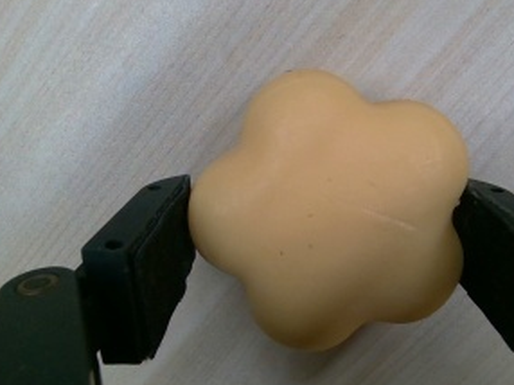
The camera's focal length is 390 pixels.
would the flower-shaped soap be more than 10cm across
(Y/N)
N.
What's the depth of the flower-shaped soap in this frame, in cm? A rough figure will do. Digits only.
7
